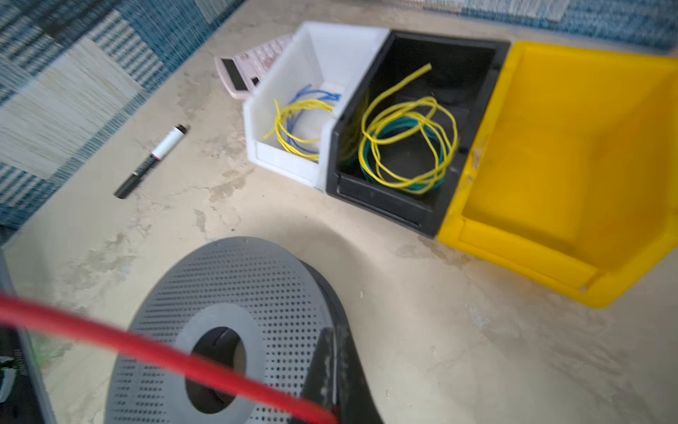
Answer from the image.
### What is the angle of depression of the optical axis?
63°

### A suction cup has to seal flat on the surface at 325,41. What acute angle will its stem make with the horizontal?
11°

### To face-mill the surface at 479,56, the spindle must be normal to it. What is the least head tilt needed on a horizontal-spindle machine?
13°

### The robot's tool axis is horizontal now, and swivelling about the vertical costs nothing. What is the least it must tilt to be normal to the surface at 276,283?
89°

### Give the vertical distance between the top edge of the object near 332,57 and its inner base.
67mm

